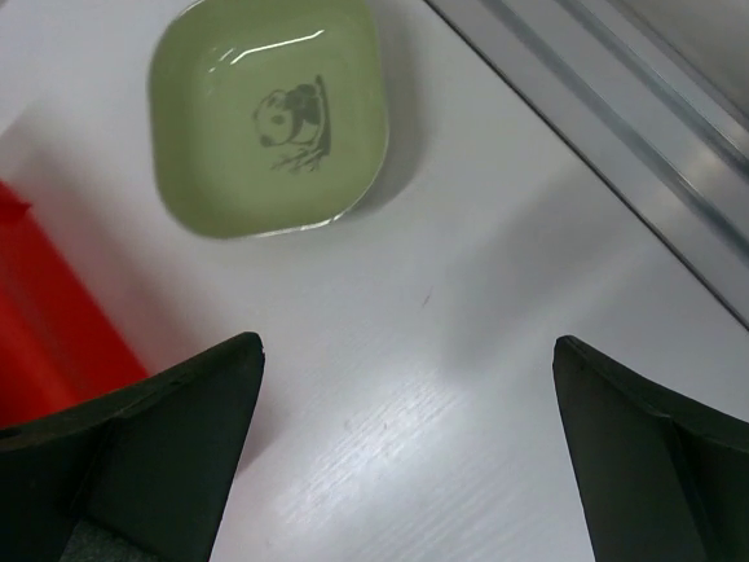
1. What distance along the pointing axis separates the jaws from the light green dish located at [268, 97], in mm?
201
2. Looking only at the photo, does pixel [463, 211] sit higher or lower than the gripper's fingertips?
higher
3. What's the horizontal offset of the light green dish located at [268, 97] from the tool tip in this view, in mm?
left 91
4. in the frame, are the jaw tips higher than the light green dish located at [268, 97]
no
